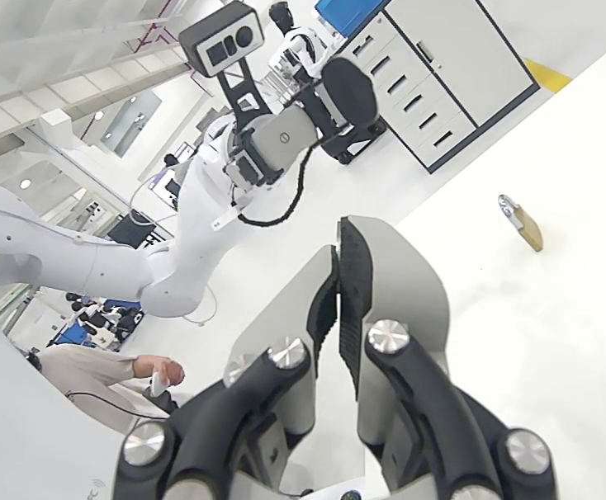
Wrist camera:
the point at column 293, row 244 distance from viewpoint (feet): 11.7
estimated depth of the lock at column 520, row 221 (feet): 1.2
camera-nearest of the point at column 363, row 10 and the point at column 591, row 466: point at column 591, row 466
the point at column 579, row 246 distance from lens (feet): 1.1
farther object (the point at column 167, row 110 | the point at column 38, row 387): point at column 167, row 110
